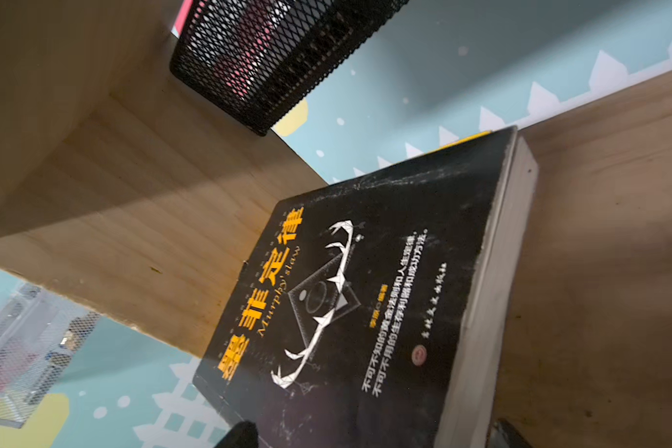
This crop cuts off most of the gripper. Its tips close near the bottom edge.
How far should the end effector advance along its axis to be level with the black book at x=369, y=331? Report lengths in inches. Roughly 1.8 in.
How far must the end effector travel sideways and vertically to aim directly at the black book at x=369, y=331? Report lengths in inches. That's 0.0 in right and 0.1 in up.
